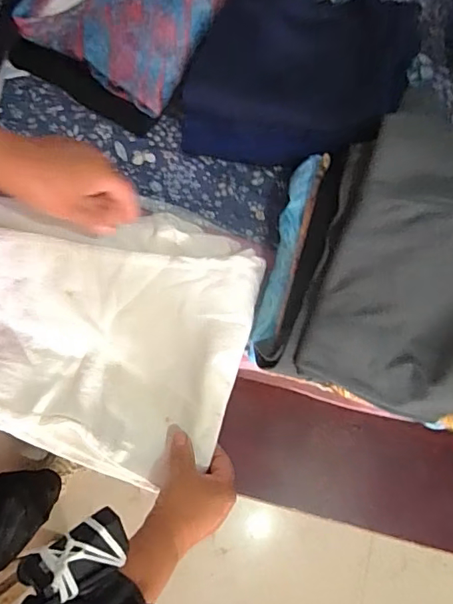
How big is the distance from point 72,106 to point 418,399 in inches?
20.04

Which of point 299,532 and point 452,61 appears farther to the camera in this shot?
point 299,532

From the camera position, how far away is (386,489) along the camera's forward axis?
50.3 centimetres

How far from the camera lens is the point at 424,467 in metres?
0.52

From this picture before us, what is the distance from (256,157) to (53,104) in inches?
10.24

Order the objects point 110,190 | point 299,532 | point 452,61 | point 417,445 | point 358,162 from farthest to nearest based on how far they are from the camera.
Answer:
1. point 299,532
2. point 452,61
3. point 417,445
4. point 358,162
5. point 110,190

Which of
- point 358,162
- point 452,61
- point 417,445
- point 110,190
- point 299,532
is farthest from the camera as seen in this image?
point 299,532

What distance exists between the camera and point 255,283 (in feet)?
1.66

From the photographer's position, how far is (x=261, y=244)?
571mm

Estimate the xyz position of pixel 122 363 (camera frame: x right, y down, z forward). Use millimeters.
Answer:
(-113, 67, 510)

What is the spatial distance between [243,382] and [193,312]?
0.10 m

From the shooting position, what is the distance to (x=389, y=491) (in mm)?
502

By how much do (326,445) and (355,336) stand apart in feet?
0.47

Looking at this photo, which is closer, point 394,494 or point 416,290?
point 416,290

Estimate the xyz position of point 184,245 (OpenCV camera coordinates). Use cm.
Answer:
(-4.7, -5.9, 52.7)

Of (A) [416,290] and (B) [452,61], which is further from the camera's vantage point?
(B) [452,61]

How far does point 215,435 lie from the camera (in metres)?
0.48

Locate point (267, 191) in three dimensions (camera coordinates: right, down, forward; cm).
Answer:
(4.6, -12.8, 59.1)

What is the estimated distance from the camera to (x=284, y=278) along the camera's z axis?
0.51 metres

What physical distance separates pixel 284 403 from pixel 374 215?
0.22 m

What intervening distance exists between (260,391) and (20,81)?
48.3 cm

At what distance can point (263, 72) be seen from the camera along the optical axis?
20.62 inches

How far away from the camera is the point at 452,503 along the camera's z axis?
0.52 metres
